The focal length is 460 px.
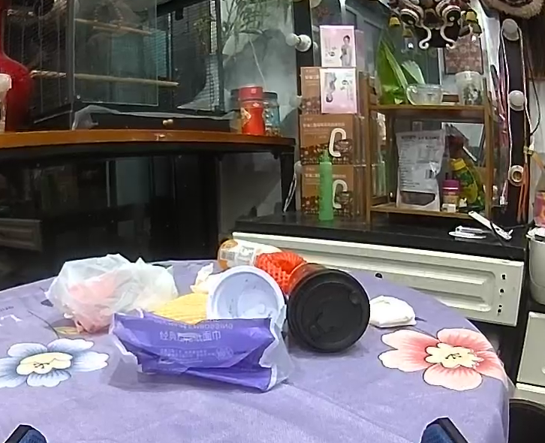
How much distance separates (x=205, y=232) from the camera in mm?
1824

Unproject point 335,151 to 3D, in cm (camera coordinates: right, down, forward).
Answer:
(19.3, -21.8, 140.3)

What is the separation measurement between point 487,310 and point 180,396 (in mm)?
823

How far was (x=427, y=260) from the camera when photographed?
102.6 cm

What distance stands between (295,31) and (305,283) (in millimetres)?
1311

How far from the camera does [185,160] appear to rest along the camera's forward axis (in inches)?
71.45

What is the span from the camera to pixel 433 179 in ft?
3.954

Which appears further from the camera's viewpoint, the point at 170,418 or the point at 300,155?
the point at 300,155

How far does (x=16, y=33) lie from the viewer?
1.118 meters

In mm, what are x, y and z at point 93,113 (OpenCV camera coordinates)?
(-395, -255, 967)

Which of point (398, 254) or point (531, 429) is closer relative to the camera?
point (531, 429)

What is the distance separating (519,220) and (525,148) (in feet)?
0.675

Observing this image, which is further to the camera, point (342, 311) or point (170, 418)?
point (342, 311)

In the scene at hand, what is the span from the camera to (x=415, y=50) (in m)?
1.320

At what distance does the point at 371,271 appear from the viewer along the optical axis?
110.2cm

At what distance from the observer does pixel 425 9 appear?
119.7 centimetres

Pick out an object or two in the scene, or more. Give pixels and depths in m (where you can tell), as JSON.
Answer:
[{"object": "purple wrapper", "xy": [197, 351], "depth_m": 0.381}, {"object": "dark jar", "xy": [328, 311], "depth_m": 0.457}, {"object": "white cup", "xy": [247, 302], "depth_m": 0.486}, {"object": "clear bag", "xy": [106, 287]}]

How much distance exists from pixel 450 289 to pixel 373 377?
66.7 cm
